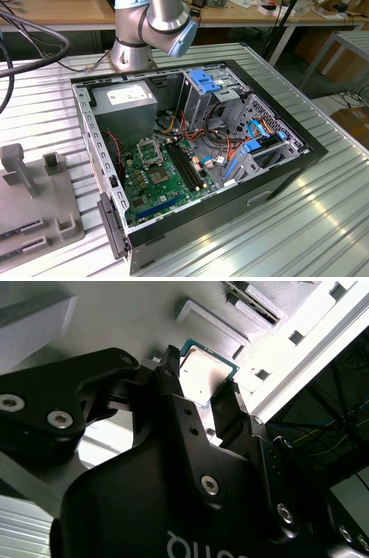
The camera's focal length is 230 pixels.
Of pixel column 190, row 452 and the cpu at column 203, row 379, which sits deeper in the scene? -> cpu at column 203, row 379
Is pixel column 296, row 388 out past 6 inches from the camera? Write 1 for yes and 0 for no. -> 1
What's the range from the camera to pixel column 238, row 534? Use inches. Roughly is fine. Just the number. -> 3
Kindly provide the distance between the cpu at column 203, row 379 and pixel column 244, row 434. Use inches. Roughly is fine. Just the number. -> 2
What is the distance between pixel column 16, row 453 and pixel column 87, row 312, measured point to point? Use inches. Roughly is fine. Just the number. -> 5
Out of pixel column 244, row 434 and pixel column 87, row 312, which is closer in? -> pixel column 244, row 434
Work out how far pixel column 352, row 502 is from the camera's viewpoint. Use inches. Roughly is fine. Just the number. -> 41
